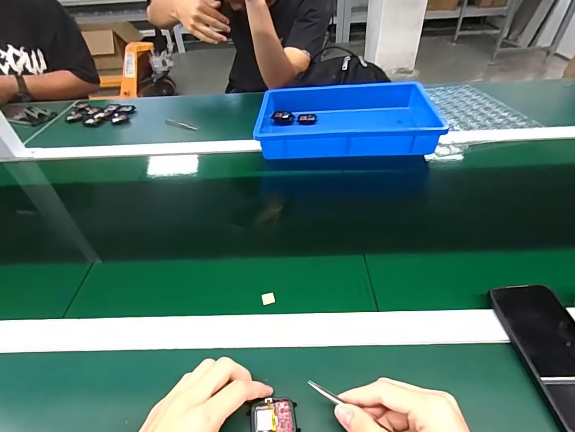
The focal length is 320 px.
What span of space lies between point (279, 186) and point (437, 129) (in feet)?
1.85

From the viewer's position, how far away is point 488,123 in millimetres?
744

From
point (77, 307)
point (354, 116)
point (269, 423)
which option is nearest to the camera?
point (269, 423)

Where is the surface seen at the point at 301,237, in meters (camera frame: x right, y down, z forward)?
(0.053, 0.079, 1.186)

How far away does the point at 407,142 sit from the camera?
61.5 centimetres

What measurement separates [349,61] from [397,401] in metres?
0.78

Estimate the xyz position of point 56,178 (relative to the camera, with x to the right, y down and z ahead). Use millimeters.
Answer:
(-593, -96, 822)

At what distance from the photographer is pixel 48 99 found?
3.492ft

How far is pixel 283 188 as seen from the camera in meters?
1.08

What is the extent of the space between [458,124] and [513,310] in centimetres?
50.8

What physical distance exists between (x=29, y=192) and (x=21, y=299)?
1.003 ft

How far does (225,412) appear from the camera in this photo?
278 millimetres

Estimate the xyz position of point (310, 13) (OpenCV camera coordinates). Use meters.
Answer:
(0.064, -0.558, 0.883)

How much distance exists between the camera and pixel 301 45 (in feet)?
3.00

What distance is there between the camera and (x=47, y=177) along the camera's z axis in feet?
2.63

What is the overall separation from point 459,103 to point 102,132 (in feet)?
3.03

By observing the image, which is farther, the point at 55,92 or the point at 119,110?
the point at 55,92

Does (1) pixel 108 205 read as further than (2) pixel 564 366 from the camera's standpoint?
Yes

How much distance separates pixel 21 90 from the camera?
39.41 inches

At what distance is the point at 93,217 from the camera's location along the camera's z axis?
1.27m

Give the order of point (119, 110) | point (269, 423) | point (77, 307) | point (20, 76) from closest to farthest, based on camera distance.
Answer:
point (269, 423) → point (77, 307) → point (119, 110) → point (20, 76)

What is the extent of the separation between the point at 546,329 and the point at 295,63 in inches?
31.39

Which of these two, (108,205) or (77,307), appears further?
(108,205)
